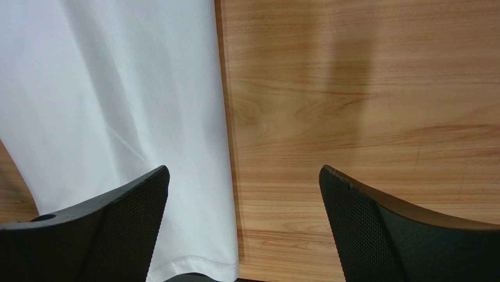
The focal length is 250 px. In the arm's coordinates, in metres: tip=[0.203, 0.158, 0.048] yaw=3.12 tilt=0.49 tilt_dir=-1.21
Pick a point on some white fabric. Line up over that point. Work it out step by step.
White fabric: pixel (111, 99)
Going straight down, the gripper lands at: (257, 141)
Gap right in the picture ≈ -0.114 m
Gap up in the picture ≈ 0.028 m
Picture right, in the arm's axes = (cos(yaw), sin(yaw)) = (cos(3.12), sin(3.12)) = (-1.000, 0.022)
Picture up, in the arm's axes = (-sin(yaw), cos(yaw)) = (-0.022, -1.000)
Move = gap right × picture right + gap up × picture up = -0.114 × (-1.000, 0.022) + 0.028 × (-0.022, -1.000) = (0.113, -0.031) m
Target = tip + move = (0.203, 0.158) + (0.113, -0.031) = (0.316, 0.127) m
Length of the move = √(0.113² + (-0.031)²) = 0.117 m
Lined up before moving (within 0.02 m)? 0.117 ≥ 0.02, so no
